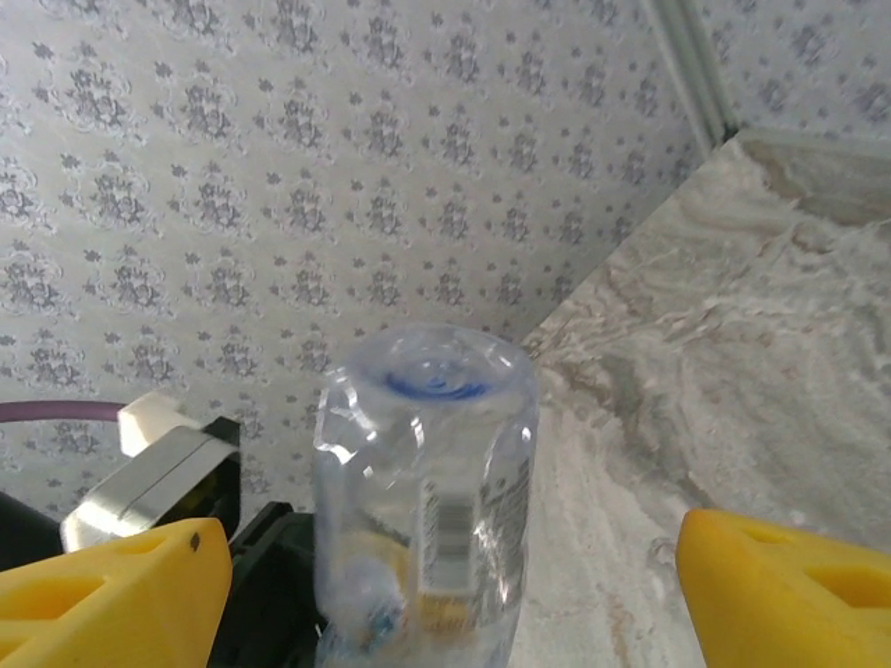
From the gripper's point of view, is the white label more than 24 mm off center from its aim line?
[a] Yes
[b] No
b
Would the gripper's fingertips pass the blue-capped bottle on a forward move of 10 mm?
[a] Yes
[b] No
b
How do I get the blue-capped bottle seen at (428, 414) to the location of the white label seen at (447, 511)? Answer in camera directions: left/right, up/down, forward/back.
[a] right 4 mm, down 21 mm, forward 3 mm
[b] right 4 mm, up 21 mm, forward 3 mm
a
